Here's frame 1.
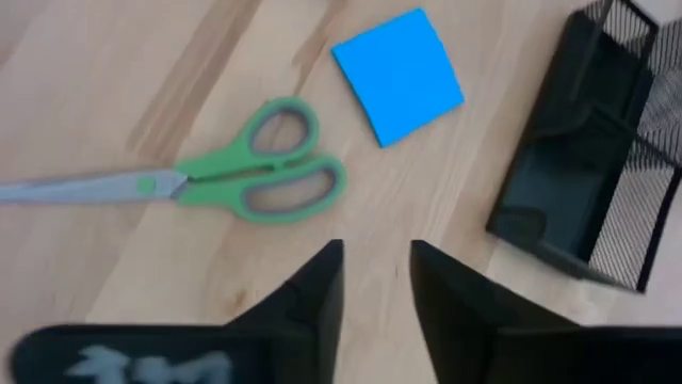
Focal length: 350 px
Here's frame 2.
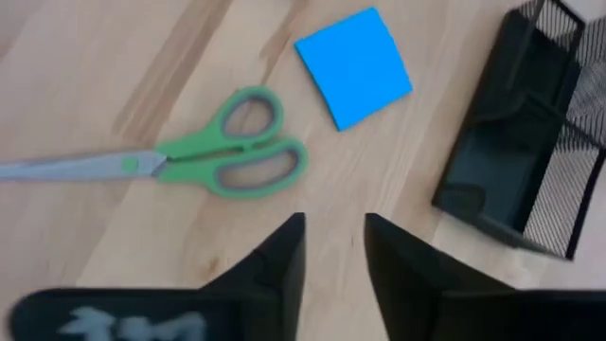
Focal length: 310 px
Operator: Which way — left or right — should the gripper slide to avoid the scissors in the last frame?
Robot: right
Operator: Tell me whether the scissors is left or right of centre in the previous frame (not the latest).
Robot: left
